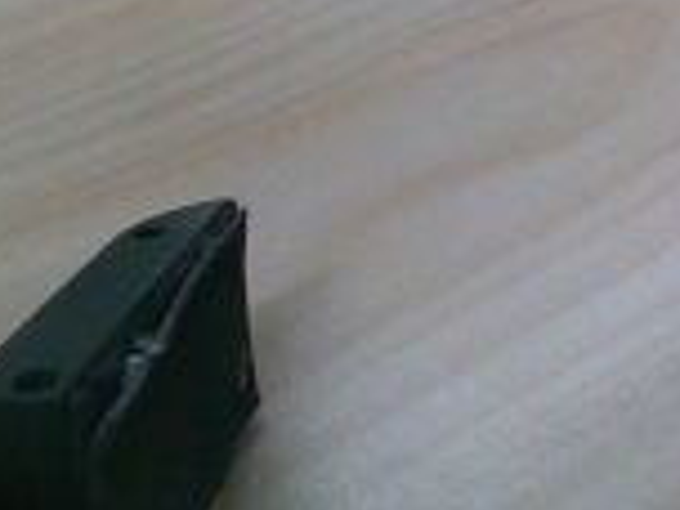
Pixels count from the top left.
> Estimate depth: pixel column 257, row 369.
11.5 centimetres
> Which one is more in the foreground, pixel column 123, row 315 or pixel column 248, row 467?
pixel column 123, row 315
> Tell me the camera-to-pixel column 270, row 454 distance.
11.0 centimetres
